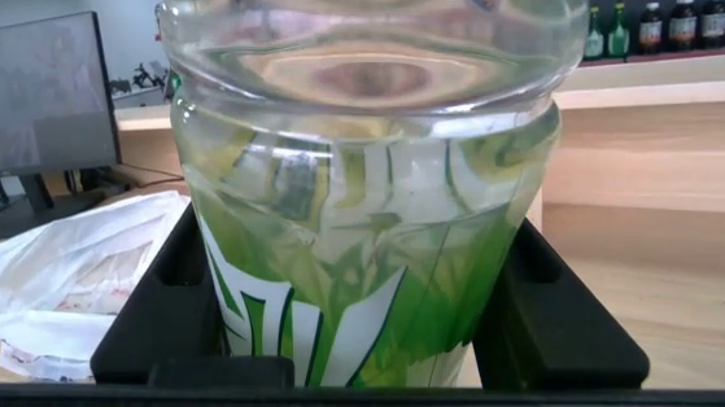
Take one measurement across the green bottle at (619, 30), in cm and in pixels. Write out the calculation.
Real size: about 20.7 cm
Edge pixels: (619, 3), (619, 56)
Apparent size = 56 - 3 = 53 px
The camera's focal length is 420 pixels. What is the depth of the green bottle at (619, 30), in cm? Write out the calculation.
Distance from the camera = focal length * real size / apparent size = 420 * 20.7 / 53 = 164.0 cm
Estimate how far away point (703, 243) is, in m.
0.464
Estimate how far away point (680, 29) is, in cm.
157.7
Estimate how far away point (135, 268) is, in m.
0.585
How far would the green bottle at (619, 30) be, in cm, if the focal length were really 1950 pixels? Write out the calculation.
Distance from the camera = focal length * real size / apparent size = 1950 * 20.7 / 53 = 761.6 cm
